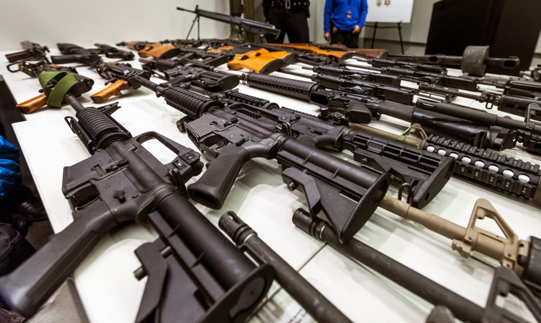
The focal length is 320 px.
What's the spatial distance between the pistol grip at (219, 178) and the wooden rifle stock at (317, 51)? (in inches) 49.3 inches
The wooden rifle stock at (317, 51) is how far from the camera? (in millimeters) 1592 millimeters
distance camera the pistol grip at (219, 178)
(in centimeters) 52.8 centimeters
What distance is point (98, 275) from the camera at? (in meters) 0.446 meters
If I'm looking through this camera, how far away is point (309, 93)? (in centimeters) 92.0 centimeters
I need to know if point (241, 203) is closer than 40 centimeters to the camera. Nope
